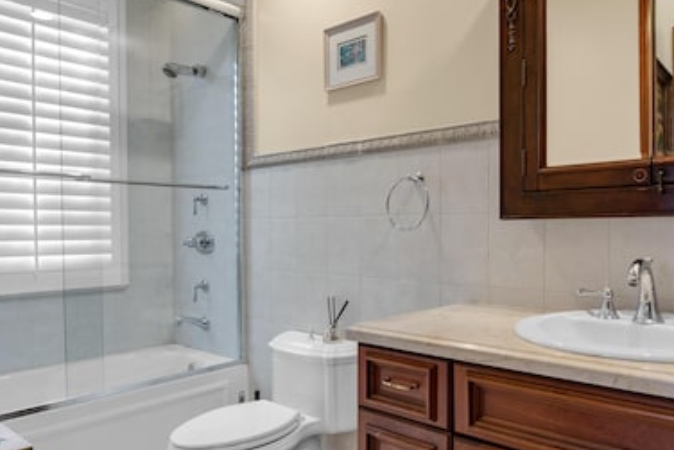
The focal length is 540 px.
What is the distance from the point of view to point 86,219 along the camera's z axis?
9.62 ft

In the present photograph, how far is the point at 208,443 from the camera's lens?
5.83 feet

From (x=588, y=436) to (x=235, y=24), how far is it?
2557mm

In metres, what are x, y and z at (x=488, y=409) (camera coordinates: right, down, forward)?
(0.34, 0.41, 1.15)

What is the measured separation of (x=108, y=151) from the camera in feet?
9.88

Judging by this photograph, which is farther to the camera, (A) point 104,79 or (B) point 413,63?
(A) point 104,79

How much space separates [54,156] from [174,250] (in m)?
0.72

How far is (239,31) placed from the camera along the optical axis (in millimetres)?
2850

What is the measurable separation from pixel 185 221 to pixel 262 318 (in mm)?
752

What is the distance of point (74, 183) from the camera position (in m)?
2.90

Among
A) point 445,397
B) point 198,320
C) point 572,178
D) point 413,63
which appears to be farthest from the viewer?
point 198,320

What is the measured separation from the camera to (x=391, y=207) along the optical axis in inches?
80.7

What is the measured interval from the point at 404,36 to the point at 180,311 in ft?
6.29

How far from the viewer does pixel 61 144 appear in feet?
9.53

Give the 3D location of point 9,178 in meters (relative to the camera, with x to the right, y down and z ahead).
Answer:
(-1.50, -0.21, 2.74)

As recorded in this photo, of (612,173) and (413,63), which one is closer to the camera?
(612,173)

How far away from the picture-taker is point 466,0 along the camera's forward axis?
1815 mm

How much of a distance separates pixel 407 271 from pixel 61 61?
82.6 inches

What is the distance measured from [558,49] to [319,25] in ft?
3.83

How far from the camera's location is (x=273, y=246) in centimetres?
261

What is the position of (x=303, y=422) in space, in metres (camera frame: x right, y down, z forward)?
(-0.11, 0.74, 2.02)

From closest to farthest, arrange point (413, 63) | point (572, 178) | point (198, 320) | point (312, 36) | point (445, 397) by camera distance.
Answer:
point (445, 397) → point (572, 178) → point (413, 63) → point (312, 36) → point (198, 320)

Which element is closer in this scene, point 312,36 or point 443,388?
point 443,388
